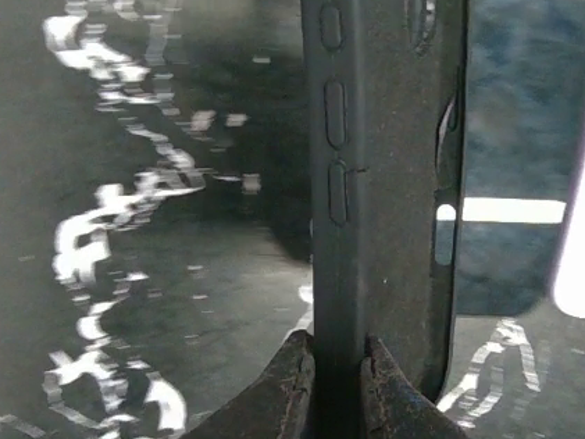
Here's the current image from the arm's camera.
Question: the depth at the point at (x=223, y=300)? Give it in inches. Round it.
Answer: Approximately 9in.

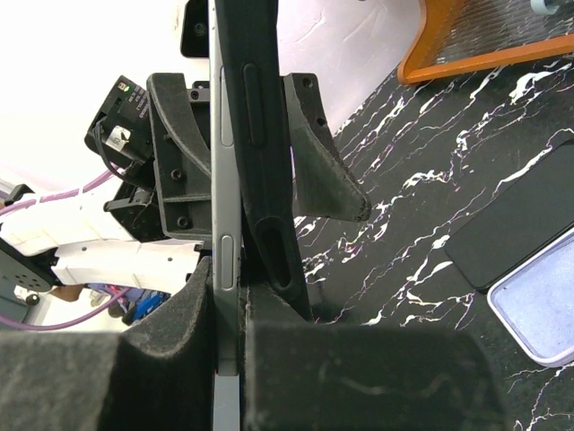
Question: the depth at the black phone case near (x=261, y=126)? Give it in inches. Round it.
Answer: Approximately 4in.

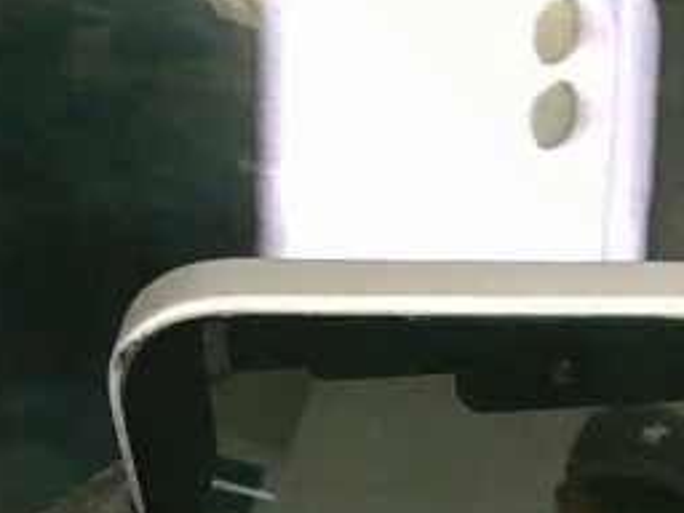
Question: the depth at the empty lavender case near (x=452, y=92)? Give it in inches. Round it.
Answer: Approximately 9in.

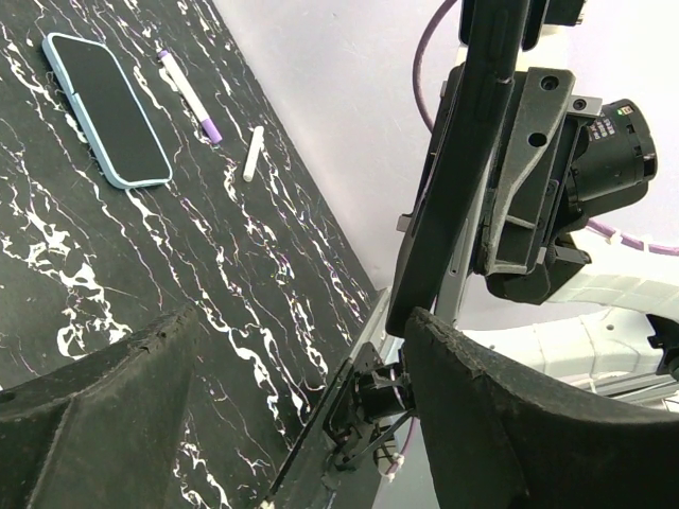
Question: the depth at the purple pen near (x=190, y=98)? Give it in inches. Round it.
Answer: Approximately 21in.

